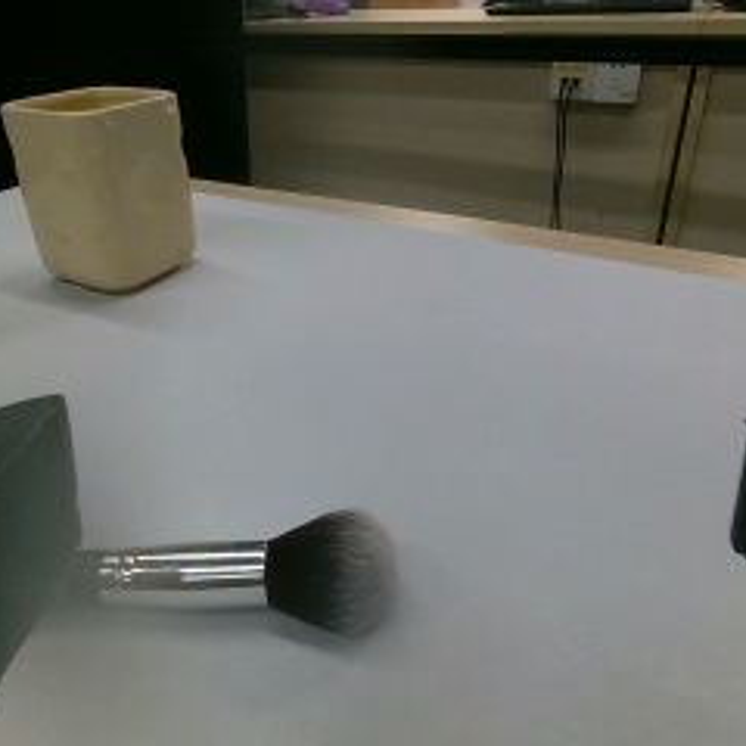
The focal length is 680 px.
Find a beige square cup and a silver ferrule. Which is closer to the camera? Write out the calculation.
Beige square cup: at (91, 135), depth ≈ 36.6 cm
Silver ferrule: at (178, 567), depth ≈ 20.3 cm
Compare the depths: 20.3 < 36.6
Answer: silver ferrule
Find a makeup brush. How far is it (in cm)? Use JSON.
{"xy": [321, 567], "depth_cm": 19.1}
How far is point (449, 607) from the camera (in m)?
0.205
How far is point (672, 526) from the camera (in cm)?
22.9
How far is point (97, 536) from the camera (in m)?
0.238
